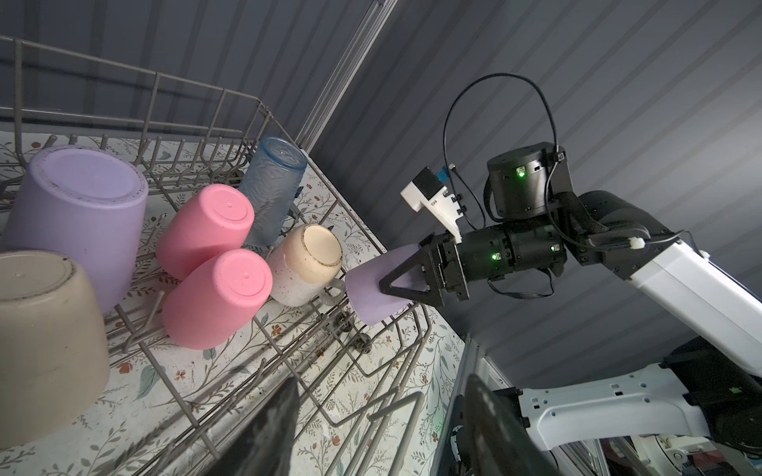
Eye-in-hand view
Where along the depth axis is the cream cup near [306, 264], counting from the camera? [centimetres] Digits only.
34.7
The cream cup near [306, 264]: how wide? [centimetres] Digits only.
8.2
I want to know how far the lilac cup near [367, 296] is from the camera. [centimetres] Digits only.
33.7
